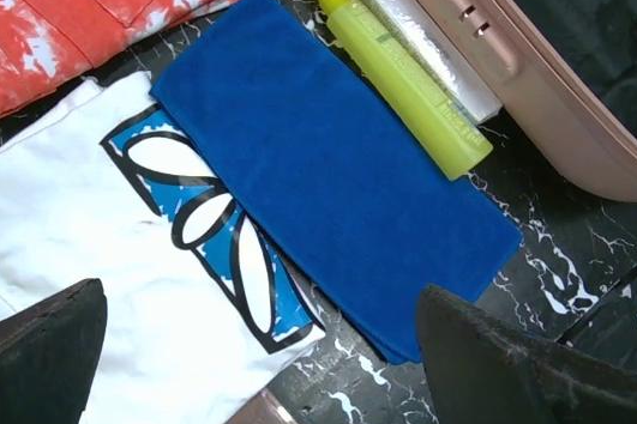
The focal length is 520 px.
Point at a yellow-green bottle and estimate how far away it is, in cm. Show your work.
Pixel: (457, 146)
Endpoints: (374, 84), (409, 55)
Apparent span = sqrt((409 - 374)^2 + (84 - 55)^2) = 45 px
Real span ≈ 3.5 cm
Depth = focal length * real span / apparent span = 520 * 3.5 / 45 = 40.4 cm
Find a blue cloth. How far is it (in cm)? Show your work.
Pixel: (386, 230)
Endpoints: (270, 236), (395, 116)
Apparent span = sqrt((395 - 270)^2 + (236 - 116)^2) = 173 px
Real span ≈ 14.5 cm
Depth = focal length * real span / apparent span = 520 * 14.5 / 173 = 43.6 cm
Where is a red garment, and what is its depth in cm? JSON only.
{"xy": [23, 7], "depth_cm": 38.1}
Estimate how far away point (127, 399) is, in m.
0.365
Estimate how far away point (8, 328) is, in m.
0.104
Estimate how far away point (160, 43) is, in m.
0.431
